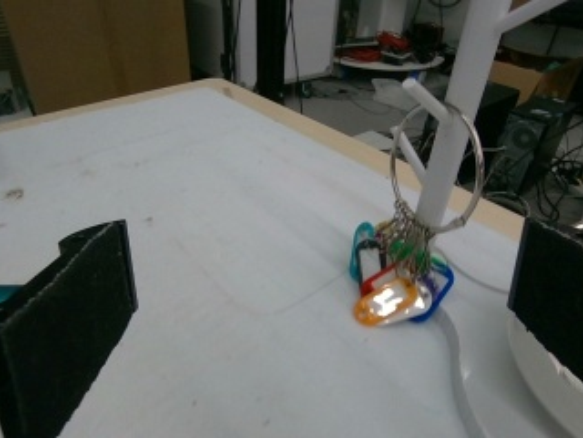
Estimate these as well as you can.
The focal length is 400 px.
The tags @ (394, 292) is at a depth of 288 mm.
The spot at pixel (75, 309) is at a depth of 65 mm.
The spot at pixel (341, 241) is at a depth of 362 mm.
